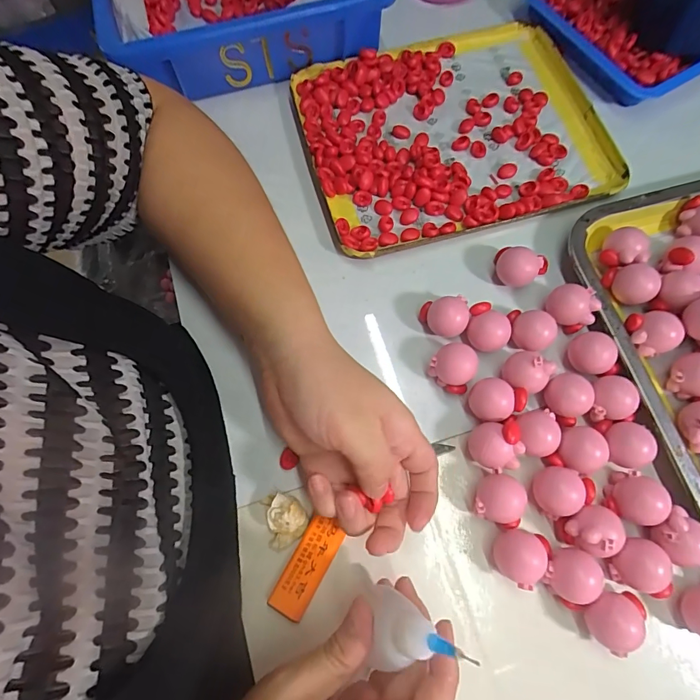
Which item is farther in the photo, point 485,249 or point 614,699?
point 485,249

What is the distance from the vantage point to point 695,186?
323mm

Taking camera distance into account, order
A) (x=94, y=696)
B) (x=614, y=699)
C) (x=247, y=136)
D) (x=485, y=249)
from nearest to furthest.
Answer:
(x=94, y=696)
(x=614, y=699)
(x=485, y=249)
(x=247, y=136)

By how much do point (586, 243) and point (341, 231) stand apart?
0.620 ft

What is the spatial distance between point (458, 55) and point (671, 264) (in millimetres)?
268

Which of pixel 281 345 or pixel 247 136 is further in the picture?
pixel 247 136

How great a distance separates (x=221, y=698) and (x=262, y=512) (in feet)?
0.333

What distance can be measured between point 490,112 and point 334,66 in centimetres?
14.8

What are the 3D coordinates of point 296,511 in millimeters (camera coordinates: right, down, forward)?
(-34, 103, 260)

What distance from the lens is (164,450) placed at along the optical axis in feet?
0.758

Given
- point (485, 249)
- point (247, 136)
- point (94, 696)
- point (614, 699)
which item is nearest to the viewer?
point (94, 696)

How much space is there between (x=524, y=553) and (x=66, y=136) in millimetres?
354

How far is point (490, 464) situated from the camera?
0.855 ft

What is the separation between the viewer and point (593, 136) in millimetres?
353

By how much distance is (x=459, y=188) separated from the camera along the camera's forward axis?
33.3 centimetres

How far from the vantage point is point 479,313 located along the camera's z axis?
0.286m

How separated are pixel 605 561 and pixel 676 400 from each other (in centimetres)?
12.4

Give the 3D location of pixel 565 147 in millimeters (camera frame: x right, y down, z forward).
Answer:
(183, -173, 349)

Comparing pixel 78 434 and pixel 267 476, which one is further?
pixel 267 476

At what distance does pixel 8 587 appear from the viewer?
158 mm

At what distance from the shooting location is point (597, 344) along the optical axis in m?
0.280

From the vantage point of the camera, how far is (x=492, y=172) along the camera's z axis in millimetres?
347

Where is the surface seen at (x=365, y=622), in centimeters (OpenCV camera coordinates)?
(0.8, 13.4, 20.1)
